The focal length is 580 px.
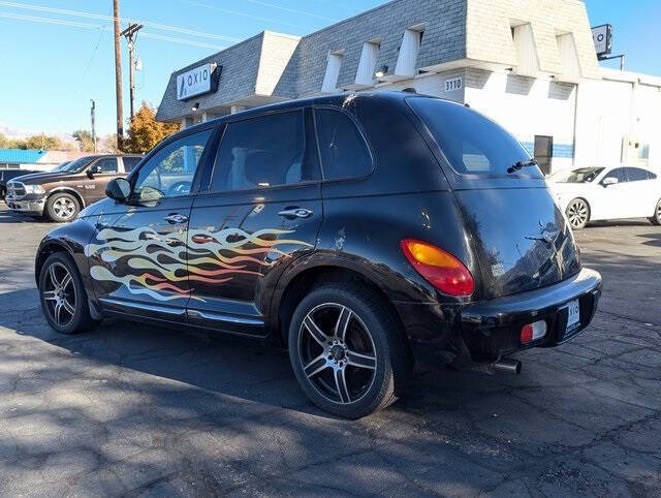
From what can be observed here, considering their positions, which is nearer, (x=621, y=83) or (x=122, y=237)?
(x=122, y=237)

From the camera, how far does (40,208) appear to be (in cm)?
1495

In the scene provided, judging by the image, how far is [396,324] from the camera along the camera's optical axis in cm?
315

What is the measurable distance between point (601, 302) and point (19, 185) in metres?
14.4

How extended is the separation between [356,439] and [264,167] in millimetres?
1817

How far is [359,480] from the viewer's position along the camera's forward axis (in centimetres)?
273

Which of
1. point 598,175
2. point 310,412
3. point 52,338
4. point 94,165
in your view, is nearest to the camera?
point 310,412

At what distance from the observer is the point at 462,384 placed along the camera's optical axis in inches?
153

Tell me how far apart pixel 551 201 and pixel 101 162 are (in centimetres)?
1444

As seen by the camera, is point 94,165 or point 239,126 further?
point 94,165

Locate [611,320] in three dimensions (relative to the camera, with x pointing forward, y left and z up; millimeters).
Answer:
(5438, -2639, -673)

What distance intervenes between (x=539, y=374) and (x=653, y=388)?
70cm

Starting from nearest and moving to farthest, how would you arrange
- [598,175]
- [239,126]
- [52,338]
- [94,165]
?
1. [239,126]
2. [52,338]
3. [598,175]
4. [94,165]

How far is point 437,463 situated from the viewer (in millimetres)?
2875

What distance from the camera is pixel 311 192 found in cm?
348

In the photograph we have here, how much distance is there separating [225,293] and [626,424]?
253 cm

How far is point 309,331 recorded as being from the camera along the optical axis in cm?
345

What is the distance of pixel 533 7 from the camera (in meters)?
16.8

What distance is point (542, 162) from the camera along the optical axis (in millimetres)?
18125

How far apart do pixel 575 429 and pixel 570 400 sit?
0.42 meters

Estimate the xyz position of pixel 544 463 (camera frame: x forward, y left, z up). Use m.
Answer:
(2.85, -1.05, -1.05)

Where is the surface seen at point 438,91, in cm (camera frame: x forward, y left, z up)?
(1688, -314, 458)

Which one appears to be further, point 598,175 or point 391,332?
point 598,175
